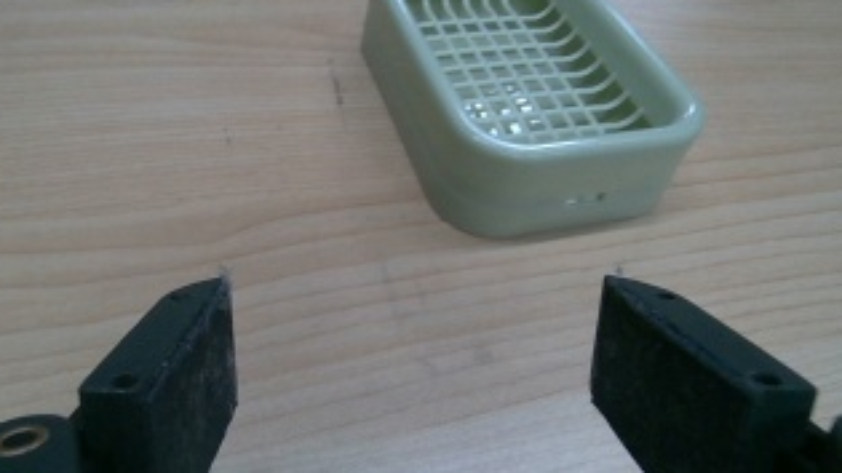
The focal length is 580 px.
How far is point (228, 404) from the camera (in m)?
0.098
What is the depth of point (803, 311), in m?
0.178
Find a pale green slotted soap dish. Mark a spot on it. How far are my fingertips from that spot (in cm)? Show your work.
Where the fingertips would meet: at (405, 322), depth ≈ 11.4 cm
Pale green slotted soap dish: at (546, 116), depth ≈ 19.3 cm
Forward = object depth − fingertip depth = 19.3 − 11.4 = 7.9 cm
Right of the fingertips ≈ 5.4 cm
Down from the fingertips ≈ -6.3 cm
Straight-line distance = √(forward² + right² + down²) = √(7.9² + 5.4² + (-6.3)²) = 11.5 cm
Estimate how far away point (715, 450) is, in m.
0.072
